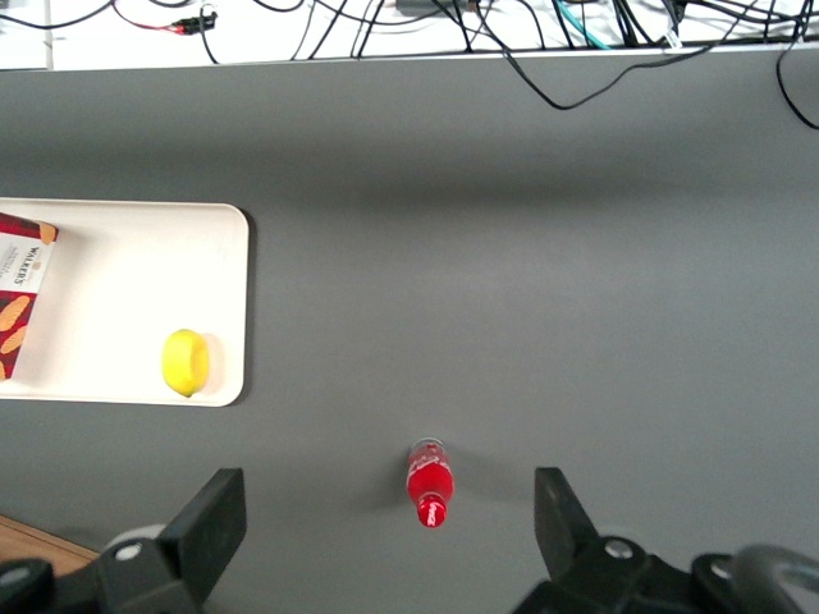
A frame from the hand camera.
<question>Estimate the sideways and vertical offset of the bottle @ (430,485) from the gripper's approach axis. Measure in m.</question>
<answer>right by 0.023; down by 0.172</answer>
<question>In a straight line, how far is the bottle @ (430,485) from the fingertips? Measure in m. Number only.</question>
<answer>0.372</answer>
